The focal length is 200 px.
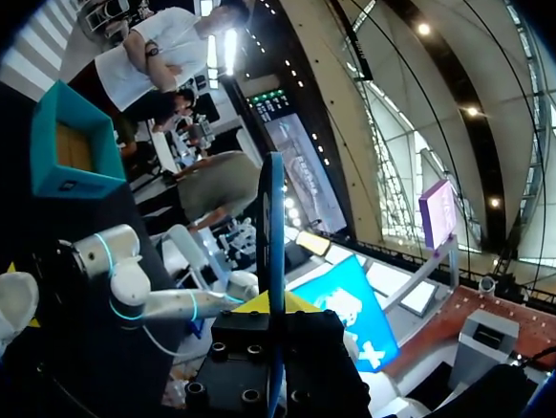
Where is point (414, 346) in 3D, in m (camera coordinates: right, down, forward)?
(1.523, 1.531, 1.475)

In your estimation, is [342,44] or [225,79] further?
[225,79]

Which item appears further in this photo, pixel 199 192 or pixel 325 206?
pixel 325 206

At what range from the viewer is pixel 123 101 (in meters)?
0.720

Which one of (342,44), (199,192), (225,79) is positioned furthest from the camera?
(225,79)

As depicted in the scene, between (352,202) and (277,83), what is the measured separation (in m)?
5.058

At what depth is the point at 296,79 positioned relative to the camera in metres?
6.099

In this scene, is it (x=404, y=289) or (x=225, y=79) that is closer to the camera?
(x=404, y=289)

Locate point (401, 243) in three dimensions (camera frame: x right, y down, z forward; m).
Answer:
(3.469, 0.950, 4.858)

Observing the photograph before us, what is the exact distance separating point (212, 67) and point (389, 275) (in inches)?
308.56

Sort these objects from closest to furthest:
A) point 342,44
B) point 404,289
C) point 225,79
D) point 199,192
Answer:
point 199,192 < point 404,289 < point 342,44 < point 225,79

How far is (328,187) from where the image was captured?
6.865 metres

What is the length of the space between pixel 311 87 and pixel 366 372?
290.78 inches

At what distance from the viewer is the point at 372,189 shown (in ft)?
20.507

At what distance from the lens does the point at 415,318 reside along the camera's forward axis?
189.4cm

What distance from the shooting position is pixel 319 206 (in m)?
6.834

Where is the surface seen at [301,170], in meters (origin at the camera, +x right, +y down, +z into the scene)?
(0.794, -1.302, 6.777)

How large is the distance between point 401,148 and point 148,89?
21.411 ft

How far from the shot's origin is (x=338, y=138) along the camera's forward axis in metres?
6.065

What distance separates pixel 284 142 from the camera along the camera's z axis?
6708 millimetres

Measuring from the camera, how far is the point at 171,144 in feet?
8.250

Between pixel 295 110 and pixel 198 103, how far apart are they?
11.393ft

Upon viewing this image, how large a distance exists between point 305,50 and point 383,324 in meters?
7.068
